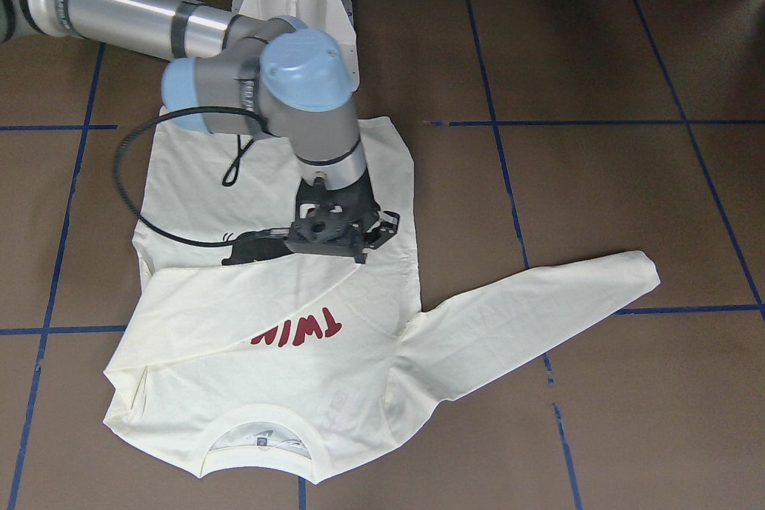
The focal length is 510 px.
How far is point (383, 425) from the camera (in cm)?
76.1
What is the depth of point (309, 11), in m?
0.940
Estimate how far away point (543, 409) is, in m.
0.790
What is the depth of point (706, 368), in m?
0.837
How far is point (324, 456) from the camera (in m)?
0.746
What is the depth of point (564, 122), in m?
1.031
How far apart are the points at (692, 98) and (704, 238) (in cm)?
34.3
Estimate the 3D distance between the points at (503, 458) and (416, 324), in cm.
23.3
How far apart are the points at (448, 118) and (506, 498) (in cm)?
68.6
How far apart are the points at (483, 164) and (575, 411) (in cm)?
46.5
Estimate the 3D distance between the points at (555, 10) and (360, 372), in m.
0.954
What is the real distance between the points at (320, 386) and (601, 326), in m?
0.478
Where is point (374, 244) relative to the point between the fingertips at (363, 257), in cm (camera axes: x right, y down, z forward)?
1.1, -1.7, -5.5
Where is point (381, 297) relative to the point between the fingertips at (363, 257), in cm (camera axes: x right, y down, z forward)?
3.7, 6.9, 12.1
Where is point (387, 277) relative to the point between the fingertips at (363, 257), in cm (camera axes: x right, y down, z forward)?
5.0, 3.4, 13.3
